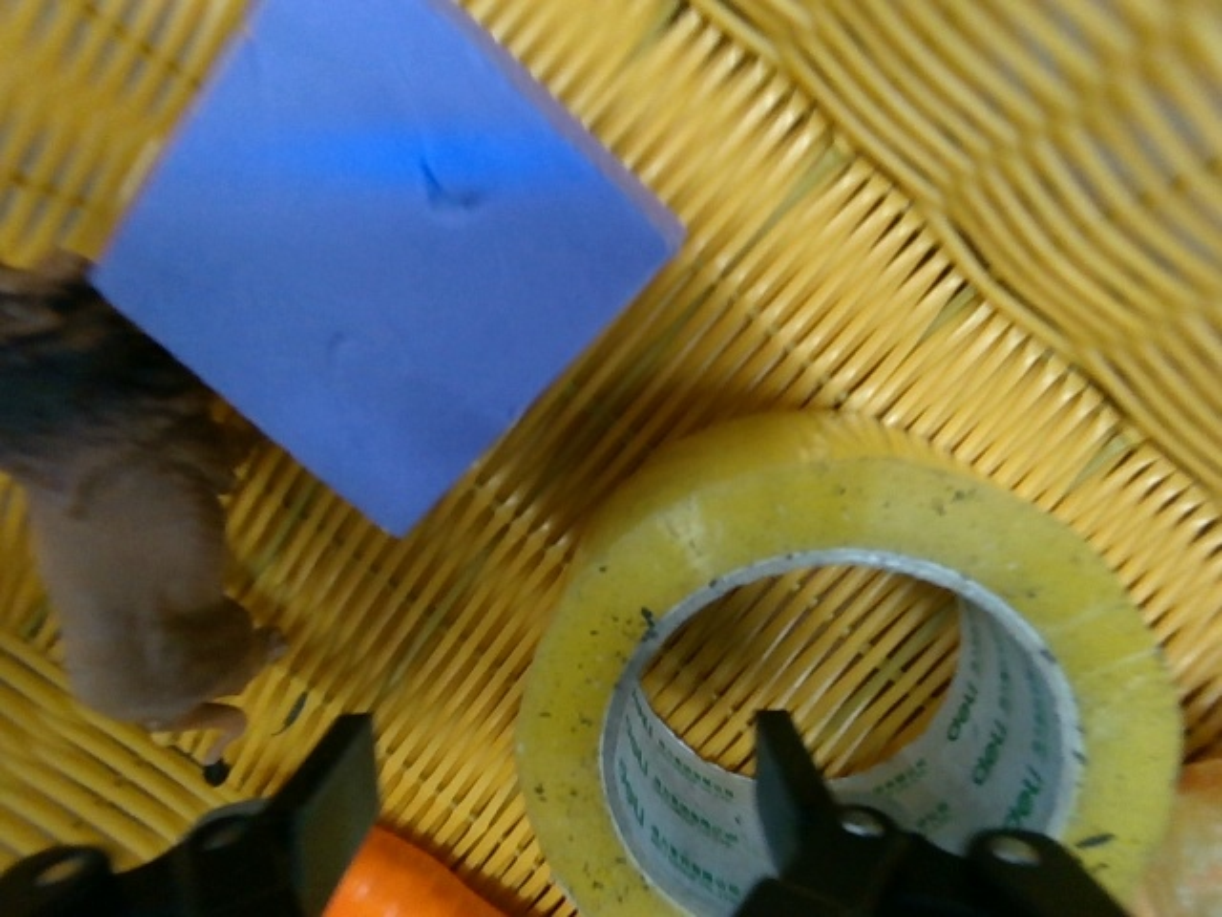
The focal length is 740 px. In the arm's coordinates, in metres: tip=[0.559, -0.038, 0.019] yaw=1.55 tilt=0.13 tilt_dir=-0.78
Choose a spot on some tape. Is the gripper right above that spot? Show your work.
Tape: at (755, 512)
Where the gripper would land: (566, 730)
Offset right in the picture: about 0.036 m
Offset up in the picture: about 0.061 m
Picture right, in the arm's axes = (cos(yaw), sin(yaw)) = (cos(1.55), sin(1.55)) = (0.021, 1.000)
Picture up, in the arm's axes = (-sin(yaw), cos(yaw)) = (-1.000, 0.021)
Move = offset right * picture right + offset up * picture up = 0.036 * (0.021, 1.000) + 0.061 * (-1.000, 0.021) = (-0.060, 0.037) m
Target = tip + move = (0.559, -0.038) + (-0.060, 0.037) = (0.499, -0.001) m
Length of the move = sqrt((-0.060)^2 + 0.037^2) = 0.070 m
Lined up (within 0.02 m)? 0.070 >= 0.02, so no
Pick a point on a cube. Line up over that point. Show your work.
Cube: at (379, 245)
Where the gripper would land: (566, 730)
Offset right in the picture: about -0.017 m
Offset up in the picture: about 0.101 m
Picture right, in the arm's axes = (cos(yaw), sin(yaw)) = (cos(1.55), sin(1.55)) = (0.021, 1.000)
Picture up, in the arm's axes = (-sin(yaw), cos(yaw)) = (-1.000, 0.021)
Move = offset right * picture right + offset up * picture up = -0.017 * (0.021, 1.000) + 0.101 * (-1.000, 0.021) = (-0.101, -0.015) m
Target = tip + move = (0.559, -0.038) + (-0.101, -0.015) = (0.458, -0.053) m
Length of the move = sqrt((-0.101)^2 + (-0.015)^2) = 0.102 m
Lined up to begin with (within 0.02 m)? 0.102 >= 0.02, so no
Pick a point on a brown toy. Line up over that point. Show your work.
Brown toy: at (132, 553)
Where the gripper would land: (566, 730)
Offset right in the picture: about -0.067 m
Offset up in the picture: about 0.053 m
Picture right, in the arm's axes = (cos(yaw), sin(yaw)) = (cos(1.55), sin(1.55)) = (0.021, 1.000)
Picture up, in the arm's axes = (-sin(yaw), cos(yaw)) = (-1.000, 0.021)
Move = offset right * picture right + offset up * picture up = -0.067 * (0.021, 1.000) + 0.053 * (-1.000, 0.021) = (-0.054, -0.066) m
Target = tip + move = (0.559, -0.038) + (-0.054, -0.066) = (0.505, -0.104) m
Length of the move = sqrt((-0.054)^2 + (-0.066)^2) = 0.085 m
Lined up to begin with (within 0.02 m)? 0.085 >= 0.02, so no
